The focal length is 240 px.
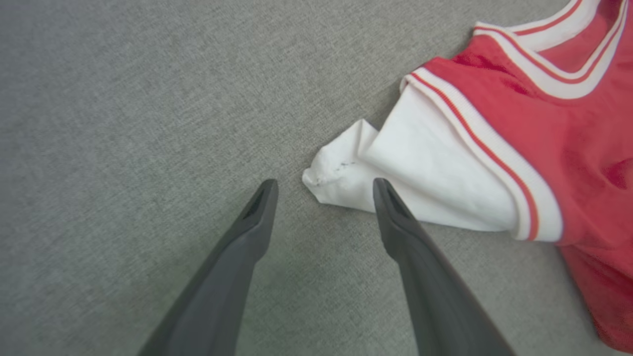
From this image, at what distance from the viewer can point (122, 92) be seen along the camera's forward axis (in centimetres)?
11.7

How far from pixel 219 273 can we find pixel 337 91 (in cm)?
10.6

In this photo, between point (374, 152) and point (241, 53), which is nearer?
point (374, 152)

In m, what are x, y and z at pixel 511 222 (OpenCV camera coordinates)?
(0.093, 0.025, 0.111)

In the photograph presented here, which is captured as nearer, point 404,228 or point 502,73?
point 404,228

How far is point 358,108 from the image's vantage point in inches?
5.28

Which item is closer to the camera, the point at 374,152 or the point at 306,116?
the point at 374,152

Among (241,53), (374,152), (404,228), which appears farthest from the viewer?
(241,53)

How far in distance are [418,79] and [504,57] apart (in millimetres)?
64

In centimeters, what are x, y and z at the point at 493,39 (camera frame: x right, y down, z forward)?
(10.5, -7.7, 13.7)

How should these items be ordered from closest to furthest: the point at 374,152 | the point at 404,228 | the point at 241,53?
the point at 404,228 < the point at 374,152 < the point at 241,53

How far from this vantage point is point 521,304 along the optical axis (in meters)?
0.144

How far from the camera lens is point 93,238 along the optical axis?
10.6 centimetres

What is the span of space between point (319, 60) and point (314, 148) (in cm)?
5.1

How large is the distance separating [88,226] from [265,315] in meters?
0.091

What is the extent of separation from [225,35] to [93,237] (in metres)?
0.118

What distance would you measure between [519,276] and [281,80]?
18.6cm

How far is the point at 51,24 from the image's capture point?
118 millimetres

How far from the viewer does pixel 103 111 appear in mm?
114

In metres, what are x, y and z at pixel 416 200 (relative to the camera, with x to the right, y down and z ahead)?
(0.051, 0.015, 0.121)

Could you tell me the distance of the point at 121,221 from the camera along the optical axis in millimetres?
109

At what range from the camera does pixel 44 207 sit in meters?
0.104

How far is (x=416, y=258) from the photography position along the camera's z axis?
0.070 meters
